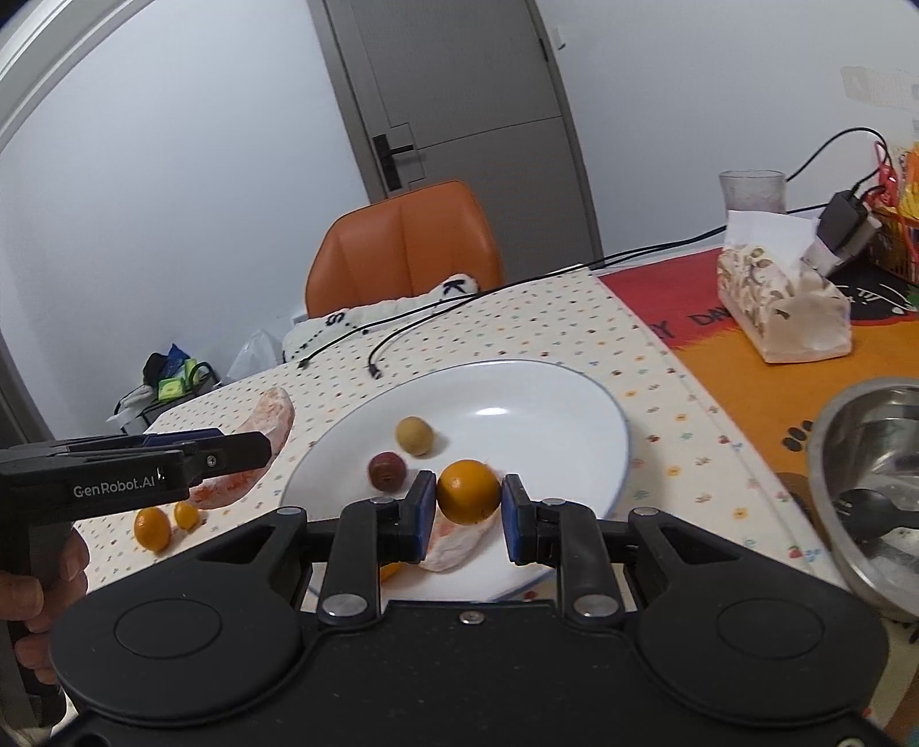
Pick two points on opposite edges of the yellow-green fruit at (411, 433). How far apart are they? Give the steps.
Actual size ≈ 2.8 cm
Edge pixels: (398, 423), (430, 448)
Size in the image = √((430 − 398)² + (448 − 423)²) = 41 px
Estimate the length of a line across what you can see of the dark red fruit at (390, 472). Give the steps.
Actual size ≈ 2.5 cm
Edge pixels: (367, 472), (406, 472)
Size in the image = 406 − 367 = 39 px
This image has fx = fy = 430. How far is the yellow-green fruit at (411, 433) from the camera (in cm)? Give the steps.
Distance from the camera = focal length × actual size ÷ size in the image = 430 × 2.8 ÷ 41 = 29.4 cm
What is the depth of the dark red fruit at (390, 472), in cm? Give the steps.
Distance from the camera = focal length × actual size ÷ size in the image = 430 × 2.5 ÷ 39 = 27.6 cm
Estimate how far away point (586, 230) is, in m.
1.72
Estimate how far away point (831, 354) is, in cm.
24.8
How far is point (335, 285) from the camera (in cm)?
92.7
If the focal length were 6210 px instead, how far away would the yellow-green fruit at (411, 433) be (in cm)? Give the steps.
Distance from the camera = focal length × actual size ÷ size in the image = 6210 × 2.8 ÷ 41 = 424.1 cm
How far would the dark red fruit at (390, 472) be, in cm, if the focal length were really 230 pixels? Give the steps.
Distance from the camera = focal length × actual size ÷ size in the image = 230 × 2.5 ÷ 39 = 14.7 cm
